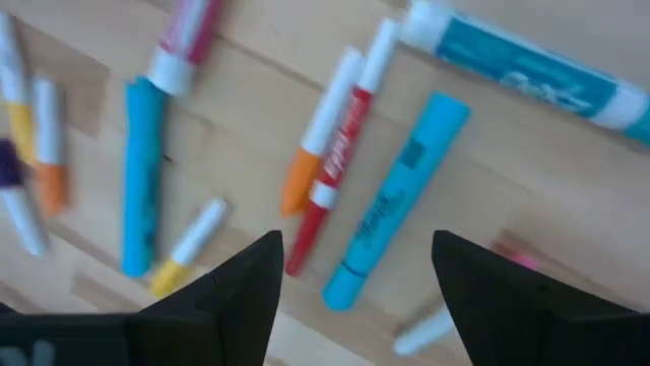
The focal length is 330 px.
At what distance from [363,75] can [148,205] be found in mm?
143

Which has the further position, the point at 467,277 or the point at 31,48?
the point at 31,48

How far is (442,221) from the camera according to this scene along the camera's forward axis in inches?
6.38

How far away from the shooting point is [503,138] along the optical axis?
0.476 feet

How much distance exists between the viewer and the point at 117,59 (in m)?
0.18

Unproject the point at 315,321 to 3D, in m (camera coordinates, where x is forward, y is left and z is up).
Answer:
(0.199, 0.006, -0.083)

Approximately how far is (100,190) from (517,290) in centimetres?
23.9

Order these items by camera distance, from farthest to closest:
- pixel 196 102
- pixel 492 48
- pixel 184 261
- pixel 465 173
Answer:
1. pixel 184 261
2. pixel 196 102
3. pixel 465 173
4. pixel 492 48

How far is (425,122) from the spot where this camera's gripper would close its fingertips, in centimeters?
6.3

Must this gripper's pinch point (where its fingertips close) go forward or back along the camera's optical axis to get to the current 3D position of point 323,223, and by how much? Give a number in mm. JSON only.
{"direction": "forward", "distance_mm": 65}

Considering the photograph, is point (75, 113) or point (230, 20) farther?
point (75, 113)

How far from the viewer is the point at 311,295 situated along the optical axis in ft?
0.64

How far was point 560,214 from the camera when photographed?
0.484 feet

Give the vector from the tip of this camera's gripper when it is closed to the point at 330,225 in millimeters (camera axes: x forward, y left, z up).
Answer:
(69, 8, -3)

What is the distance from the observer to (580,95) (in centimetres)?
11.9

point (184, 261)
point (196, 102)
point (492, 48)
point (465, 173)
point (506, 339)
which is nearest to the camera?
point (506, 339)

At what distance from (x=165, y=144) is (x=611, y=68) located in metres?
0.22

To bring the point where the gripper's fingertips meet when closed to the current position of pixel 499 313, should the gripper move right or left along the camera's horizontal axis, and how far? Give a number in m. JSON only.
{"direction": "right", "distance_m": 0.027}

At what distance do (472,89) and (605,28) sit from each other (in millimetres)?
50

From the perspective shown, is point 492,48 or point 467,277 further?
point 492,48

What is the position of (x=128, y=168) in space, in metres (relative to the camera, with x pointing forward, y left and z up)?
(0.183, 0.110, 0.009)

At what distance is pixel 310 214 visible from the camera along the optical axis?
170 millimetres

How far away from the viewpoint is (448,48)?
0.13 metres

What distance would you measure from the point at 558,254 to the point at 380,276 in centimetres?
8.5

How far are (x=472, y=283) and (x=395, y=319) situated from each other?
115mm

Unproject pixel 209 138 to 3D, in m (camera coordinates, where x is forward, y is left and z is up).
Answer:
(0.182, 0.064, 0.025)

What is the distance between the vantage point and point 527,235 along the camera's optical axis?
0.15 meters
